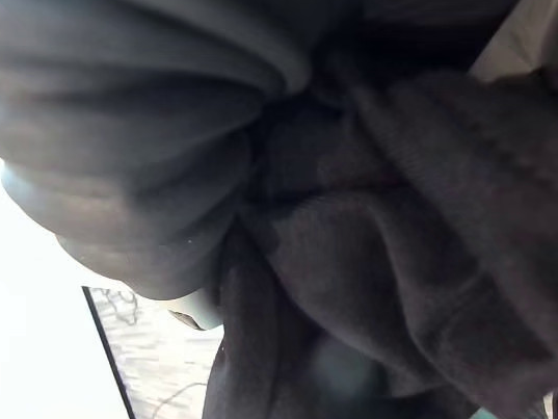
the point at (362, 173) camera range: 6 cm
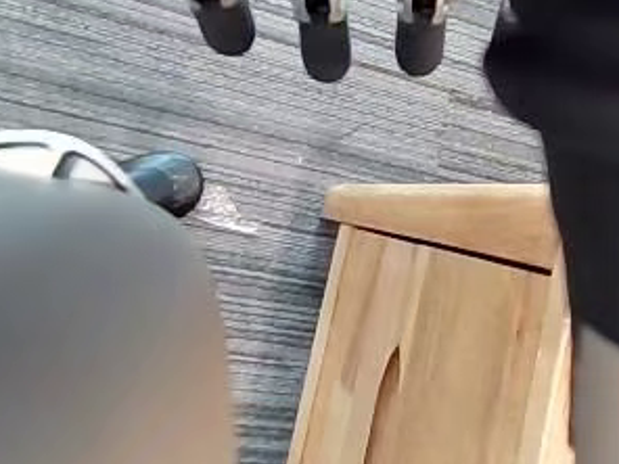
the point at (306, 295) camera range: 61 cm
